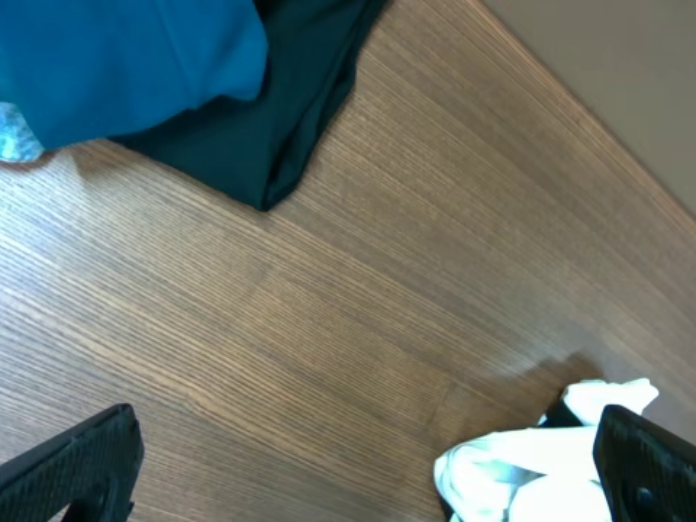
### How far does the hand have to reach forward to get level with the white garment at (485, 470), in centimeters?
Roughly 17.1 cm ahead of the tips.

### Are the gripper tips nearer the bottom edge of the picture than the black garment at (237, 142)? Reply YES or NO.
YES.

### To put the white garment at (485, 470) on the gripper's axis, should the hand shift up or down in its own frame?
It's down in the gripper's frame.

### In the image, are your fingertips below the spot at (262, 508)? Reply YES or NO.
NO.

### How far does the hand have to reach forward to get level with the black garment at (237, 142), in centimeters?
Roughly 19.6 cm ahead of the tips.

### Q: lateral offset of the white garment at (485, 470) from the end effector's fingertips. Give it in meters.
Something like 0.083 m right.

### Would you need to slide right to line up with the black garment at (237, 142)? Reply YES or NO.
NO

